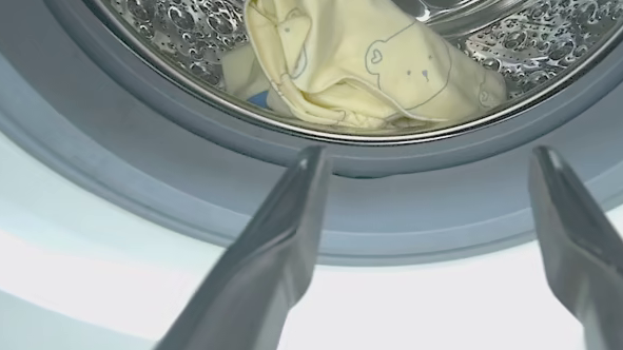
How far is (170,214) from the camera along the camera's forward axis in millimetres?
268

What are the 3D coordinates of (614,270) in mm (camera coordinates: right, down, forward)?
(43, 14, 68)

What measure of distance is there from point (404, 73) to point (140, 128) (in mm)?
175

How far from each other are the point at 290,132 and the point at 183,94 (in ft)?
0.22

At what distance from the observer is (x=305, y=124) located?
0.34 m

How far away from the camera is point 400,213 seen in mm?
273

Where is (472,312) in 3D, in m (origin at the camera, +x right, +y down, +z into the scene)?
(0.094, 0.081, 0.301)

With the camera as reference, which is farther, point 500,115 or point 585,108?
point 500,115

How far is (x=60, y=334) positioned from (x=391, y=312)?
18.4cm

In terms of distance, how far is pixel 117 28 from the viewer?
27.2 cm

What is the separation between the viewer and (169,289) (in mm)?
319

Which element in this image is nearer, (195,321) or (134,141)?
(195,321)

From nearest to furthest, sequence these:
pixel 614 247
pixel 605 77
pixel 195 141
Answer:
pixel 614 247
pixel 605 77
pixel 195 141

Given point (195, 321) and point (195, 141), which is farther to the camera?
point (195, 141)

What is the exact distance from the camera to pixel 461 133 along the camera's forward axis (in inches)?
11.90

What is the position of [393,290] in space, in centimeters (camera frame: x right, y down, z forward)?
(4.7, 6.5, 30.0)

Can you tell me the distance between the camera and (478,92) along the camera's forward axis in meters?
0.38

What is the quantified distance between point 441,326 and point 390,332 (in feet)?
0.10

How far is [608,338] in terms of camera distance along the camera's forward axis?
2.56 inches

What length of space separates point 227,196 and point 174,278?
2.60 inches

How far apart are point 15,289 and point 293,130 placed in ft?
0.52

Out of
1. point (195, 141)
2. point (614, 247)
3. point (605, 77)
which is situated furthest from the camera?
point (195, 141)

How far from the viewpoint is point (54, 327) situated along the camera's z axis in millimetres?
330
